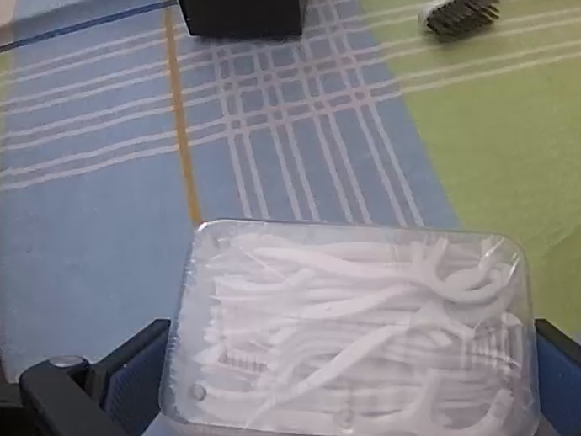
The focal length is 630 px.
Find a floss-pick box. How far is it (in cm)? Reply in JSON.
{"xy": [354, 339], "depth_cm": 13.3}
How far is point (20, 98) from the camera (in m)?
0.21
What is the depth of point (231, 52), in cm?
22.6
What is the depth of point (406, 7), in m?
0.24
